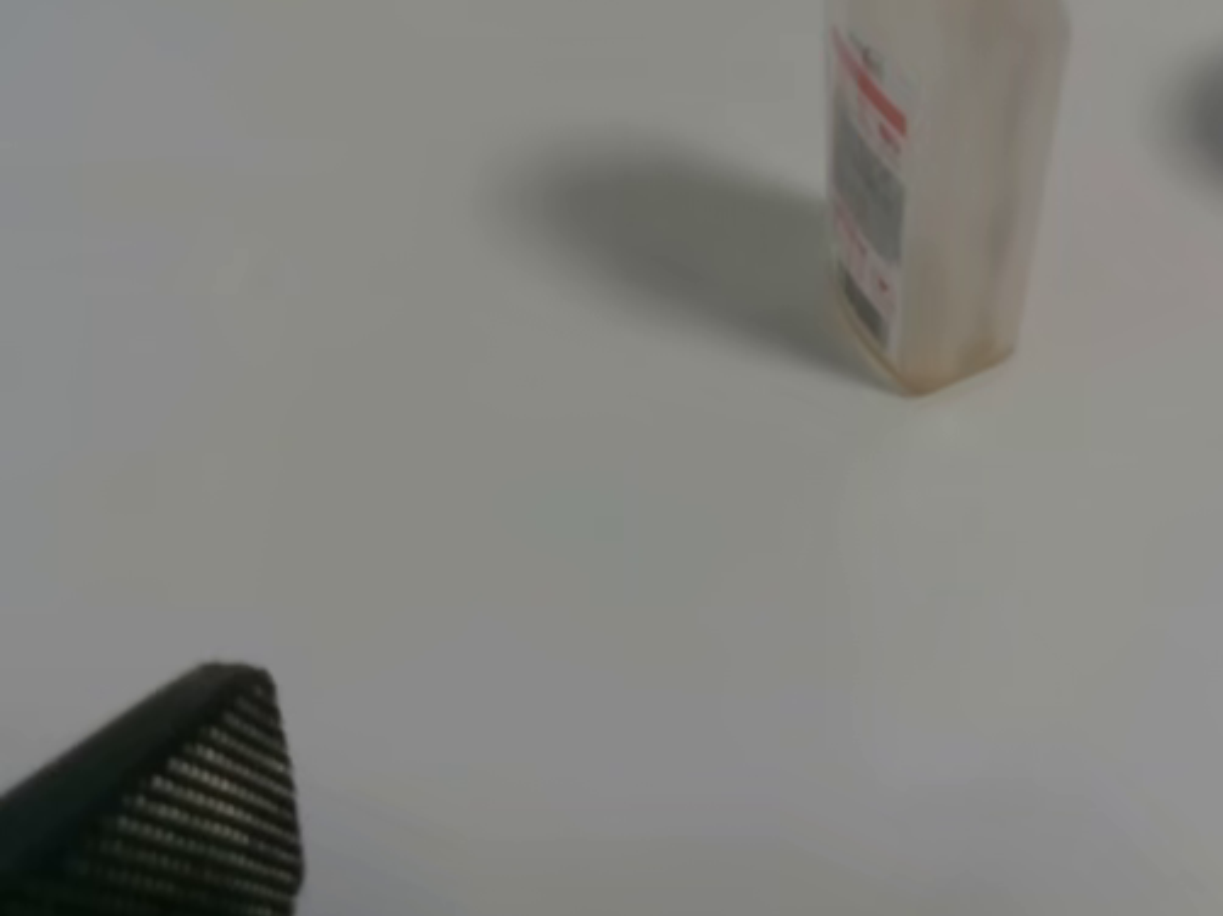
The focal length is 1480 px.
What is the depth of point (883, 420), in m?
0.385
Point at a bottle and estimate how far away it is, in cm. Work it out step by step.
Position in the image: (944, 120)
Edge pixels: (829, 110), (1056, 110)
Size in the image = 1056 − 829 = 227 px
Physical size ≈ 5.0 cm
Depth = focal length × physical size / size in the image = 1480 × 5.0 / 227 = 32.6 cm
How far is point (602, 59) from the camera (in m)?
0.479
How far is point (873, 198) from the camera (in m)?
0.343
